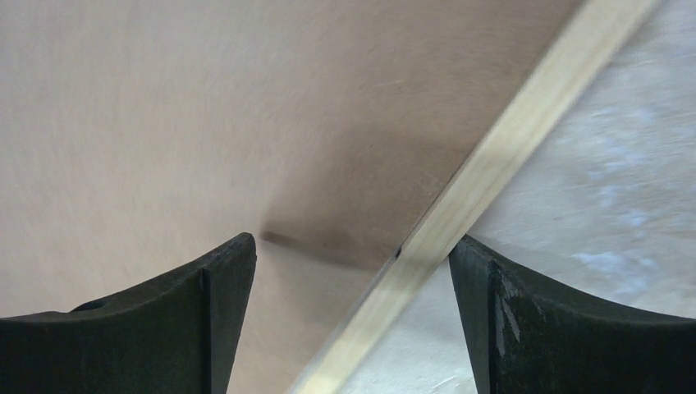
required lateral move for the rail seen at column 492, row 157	Right
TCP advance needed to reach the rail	11 millimeters
